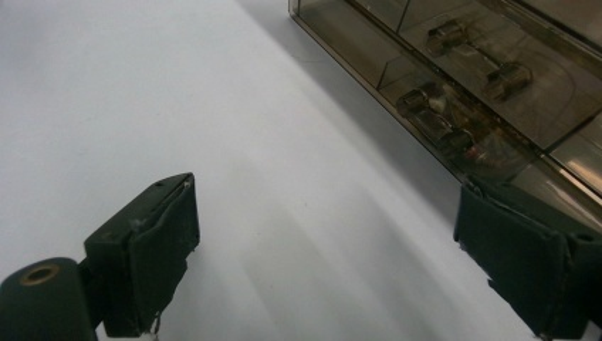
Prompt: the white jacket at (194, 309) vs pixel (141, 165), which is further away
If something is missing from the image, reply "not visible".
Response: not visible

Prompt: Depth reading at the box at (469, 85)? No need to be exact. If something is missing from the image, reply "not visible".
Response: 108 millimetres

